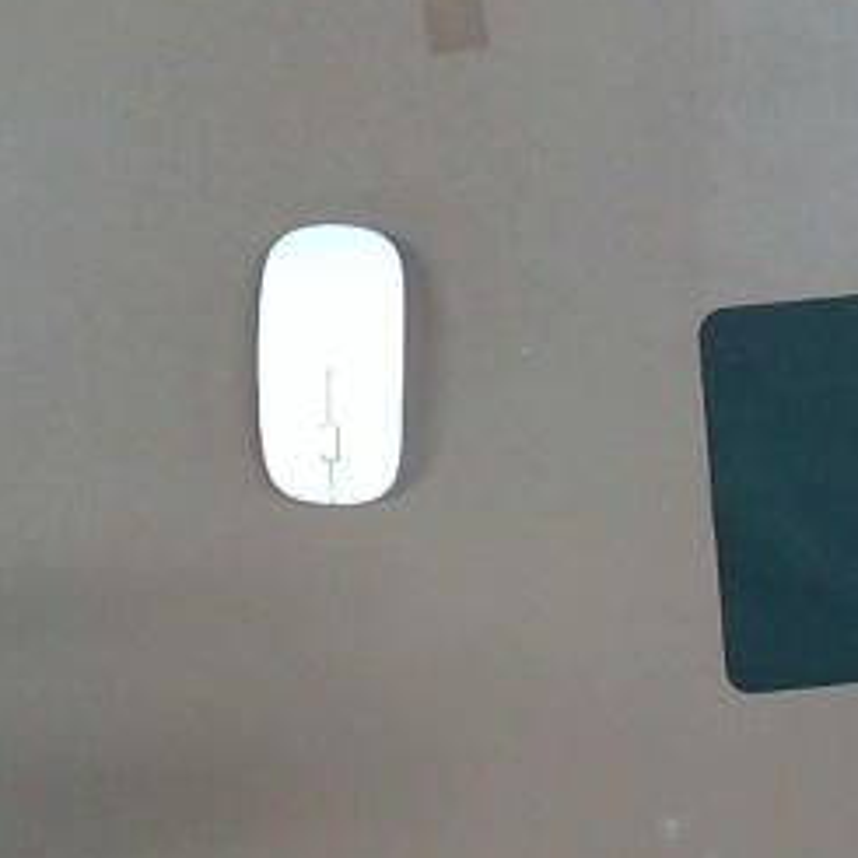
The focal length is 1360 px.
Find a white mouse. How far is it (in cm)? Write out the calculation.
Pixel: (334, 292)
Opposite edges: (332, 225), (332, 502)
Span in pixels = 502 - 225 = 277 px
Physical span ≈ 11.2 cm
Depth = focal length × physical span / span in pixels = 1360 × 11.2 / 277 = 55.0 cm
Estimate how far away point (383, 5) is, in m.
0.537
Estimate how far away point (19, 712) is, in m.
0.584
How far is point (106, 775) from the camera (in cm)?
58.9
